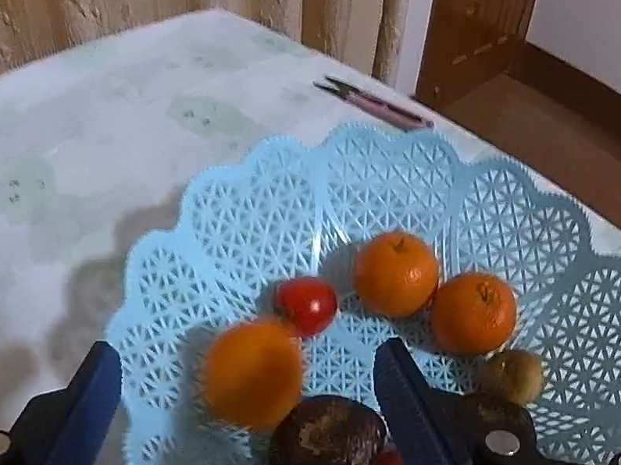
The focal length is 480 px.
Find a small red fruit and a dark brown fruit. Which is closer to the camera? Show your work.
Small red fruit: at (304, 303), depth ≈ 19.7 cm
Dark brown fruit: at (324, 439), depth ≈ 15.0 cm
Compare the depths: 15.0 < 19.7
Closer to the camera: dark brown fruit
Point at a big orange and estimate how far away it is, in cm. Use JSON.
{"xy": [252, 383], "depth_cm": 15.3}
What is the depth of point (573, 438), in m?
0.146
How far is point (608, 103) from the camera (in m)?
1.749
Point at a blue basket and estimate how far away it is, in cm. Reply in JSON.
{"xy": [590, 335], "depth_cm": 17.0}
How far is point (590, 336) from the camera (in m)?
0.169
